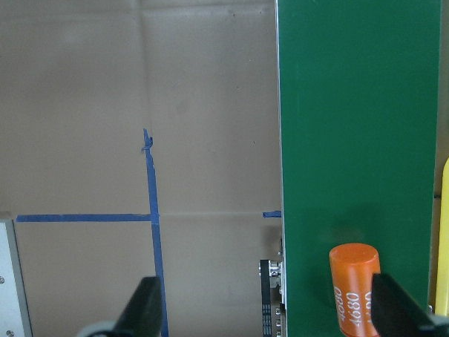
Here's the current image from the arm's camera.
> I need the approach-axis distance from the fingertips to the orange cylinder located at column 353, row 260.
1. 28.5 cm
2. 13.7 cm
2. 13.7 cm
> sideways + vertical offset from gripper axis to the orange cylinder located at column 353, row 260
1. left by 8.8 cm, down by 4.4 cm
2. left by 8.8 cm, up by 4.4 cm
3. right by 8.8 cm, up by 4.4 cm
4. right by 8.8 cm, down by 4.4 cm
4. right by 8.8 cm, down by 4.4 cm
